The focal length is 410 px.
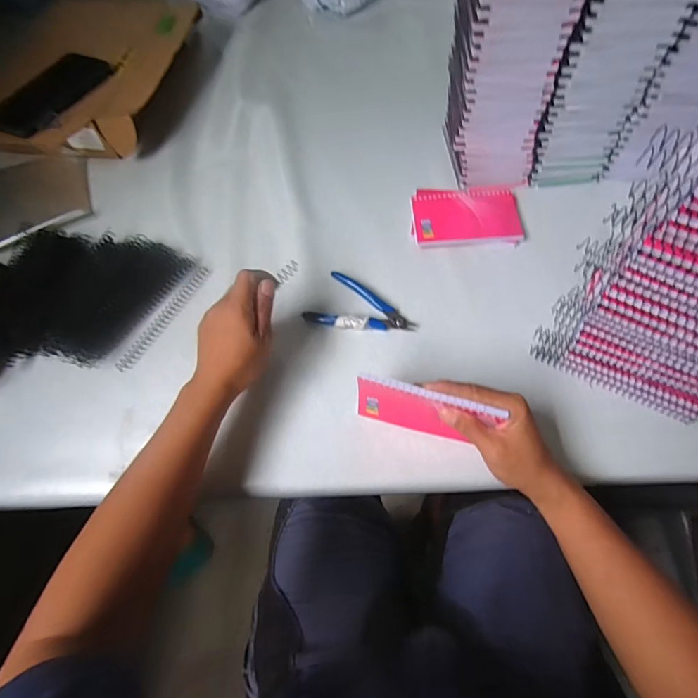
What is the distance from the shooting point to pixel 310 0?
0.735 m

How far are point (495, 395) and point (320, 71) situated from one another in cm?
63.5

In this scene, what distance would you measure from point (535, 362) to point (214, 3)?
2.764ft

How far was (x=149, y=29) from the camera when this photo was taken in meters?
0.650

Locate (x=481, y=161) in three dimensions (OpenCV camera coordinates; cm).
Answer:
(16.9, -23.8, 50.4)

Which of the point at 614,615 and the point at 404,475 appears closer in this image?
the point at 614,615

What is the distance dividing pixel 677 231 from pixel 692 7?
0.882 ft

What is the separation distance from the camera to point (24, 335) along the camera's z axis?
0.471 m

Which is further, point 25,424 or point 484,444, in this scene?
point 25,424

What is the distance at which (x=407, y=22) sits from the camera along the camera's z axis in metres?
0.701

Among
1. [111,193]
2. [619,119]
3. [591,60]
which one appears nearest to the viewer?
[591,60]

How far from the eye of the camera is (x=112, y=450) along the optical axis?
0.440 m

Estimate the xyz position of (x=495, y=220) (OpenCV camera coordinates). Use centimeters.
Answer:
(18.7, -16.4, 50.9)

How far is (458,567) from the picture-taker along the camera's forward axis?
0.487 meters

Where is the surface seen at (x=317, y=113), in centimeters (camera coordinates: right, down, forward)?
(-4.8, -36.9, 63.0)

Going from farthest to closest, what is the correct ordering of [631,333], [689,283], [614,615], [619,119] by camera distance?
[619,119]
[631,333]
[614,615]
[689,283]

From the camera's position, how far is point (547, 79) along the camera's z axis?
40.4 centimetres

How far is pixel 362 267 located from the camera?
1.678ft

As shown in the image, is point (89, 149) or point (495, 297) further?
point (89, 149)

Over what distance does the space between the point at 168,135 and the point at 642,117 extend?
631mm

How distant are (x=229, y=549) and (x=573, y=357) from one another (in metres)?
1.084

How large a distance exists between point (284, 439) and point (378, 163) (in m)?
0.403

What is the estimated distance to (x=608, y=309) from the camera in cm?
33.4
